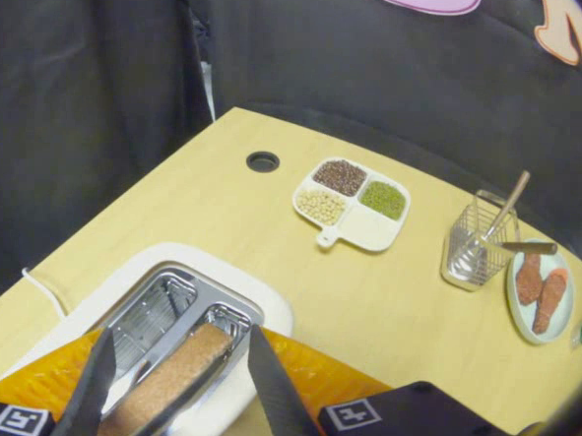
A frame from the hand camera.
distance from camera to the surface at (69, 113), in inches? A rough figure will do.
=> ~17 in
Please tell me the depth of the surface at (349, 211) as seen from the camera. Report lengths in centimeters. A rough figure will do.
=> ~45 cm
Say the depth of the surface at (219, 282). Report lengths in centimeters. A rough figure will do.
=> ~18 cm
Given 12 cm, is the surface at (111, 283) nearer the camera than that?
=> No
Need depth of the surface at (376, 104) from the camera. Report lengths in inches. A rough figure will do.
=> ~24 in
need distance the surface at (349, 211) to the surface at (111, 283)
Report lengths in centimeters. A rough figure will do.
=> ~34 cm
